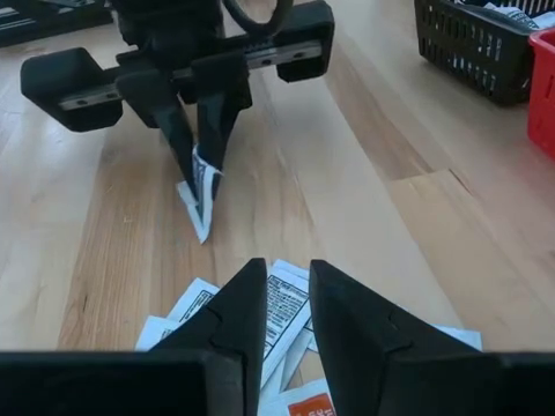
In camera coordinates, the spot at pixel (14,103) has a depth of 34.3 centimetres.
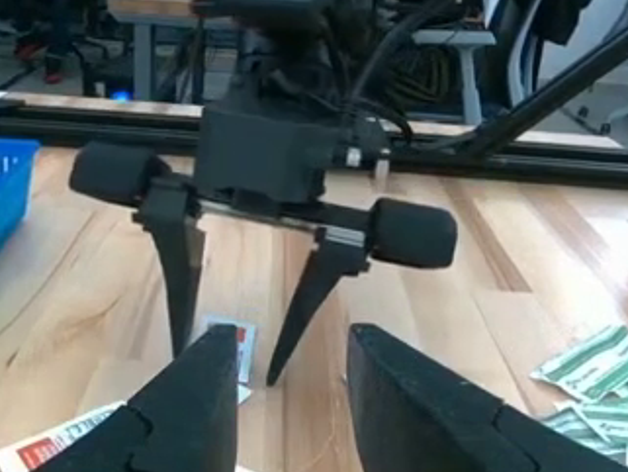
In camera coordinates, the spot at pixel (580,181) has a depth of 63.1 centimetres.
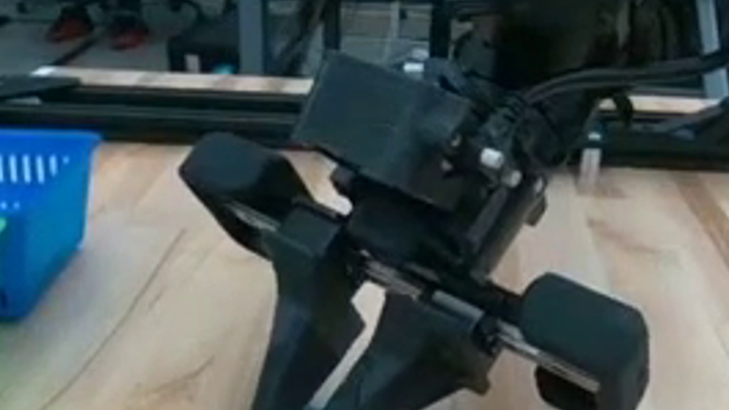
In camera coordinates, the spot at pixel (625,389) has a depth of 27.5 centimetres.
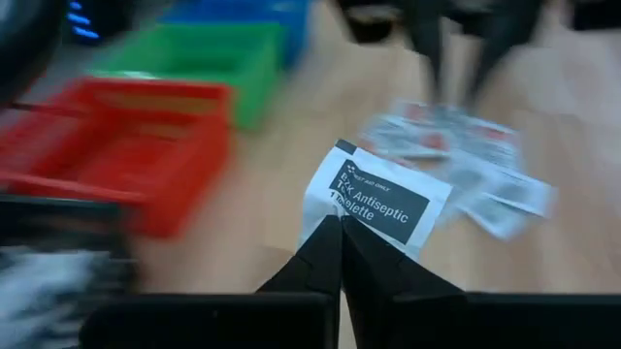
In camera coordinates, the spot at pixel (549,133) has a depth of 24.1 centimetres.
